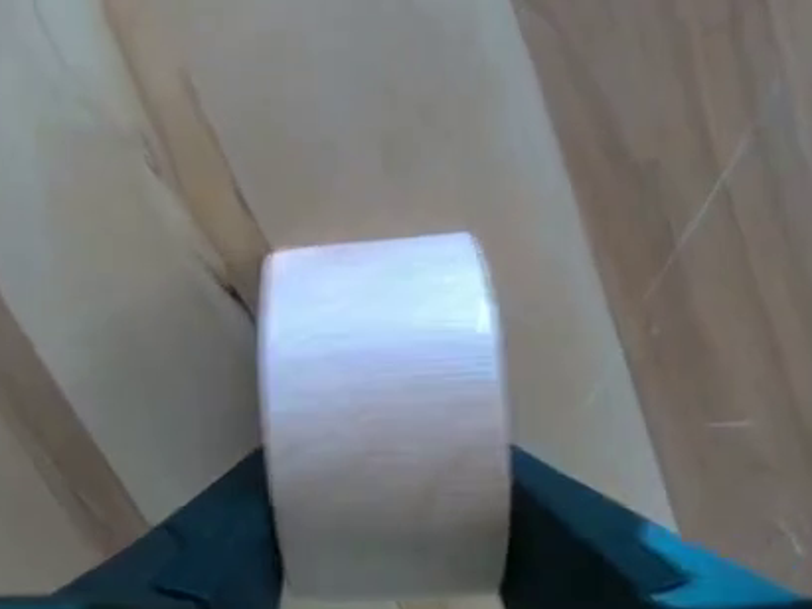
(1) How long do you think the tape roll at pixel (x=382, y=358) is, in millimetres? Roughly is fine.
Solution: 52 mm
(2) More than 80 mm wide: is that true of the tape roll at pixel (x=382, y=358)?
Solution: No
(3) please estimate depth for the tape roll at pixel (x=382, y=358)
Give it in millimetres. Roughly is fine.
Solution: 86 mm
